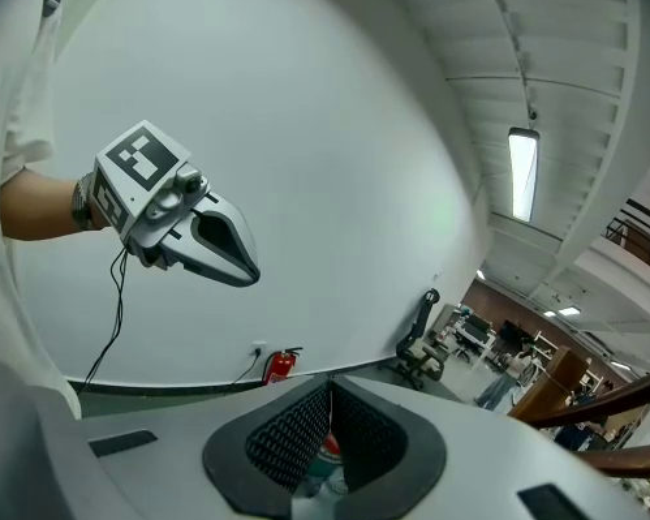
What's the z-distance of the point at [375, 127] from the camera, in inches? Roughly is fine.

36 in.

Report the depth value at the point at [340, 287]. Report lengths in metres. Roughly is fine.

Depth: 1.25 m.

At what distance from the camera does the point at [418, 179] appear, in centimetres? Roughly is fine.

Close to 125 cm.

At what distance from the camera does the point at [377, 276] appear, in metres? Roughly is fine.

I'd estimate 1.41 m.

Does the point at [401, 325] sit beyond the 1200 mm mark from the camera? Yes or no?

yes

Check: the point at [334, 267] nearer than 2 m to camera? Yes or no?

yes

